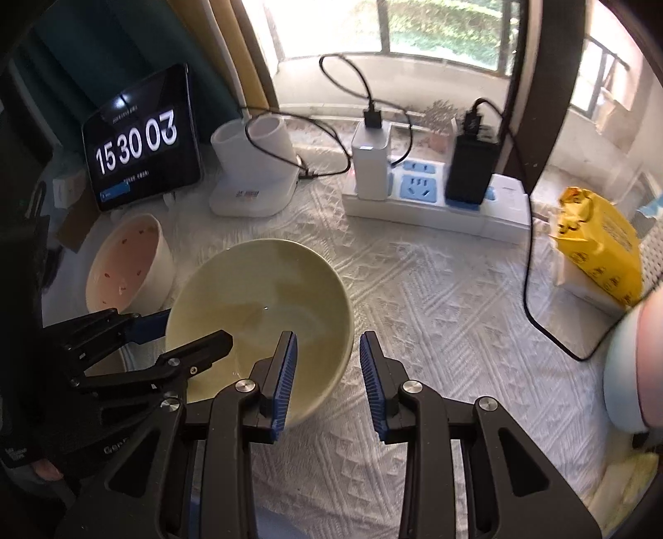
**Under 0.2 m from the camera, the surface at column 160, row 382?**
yes

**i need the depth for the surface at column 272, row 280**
0.177 m

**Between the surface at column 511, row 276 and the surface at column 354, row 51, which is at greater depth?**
the surface at column 354, row 51

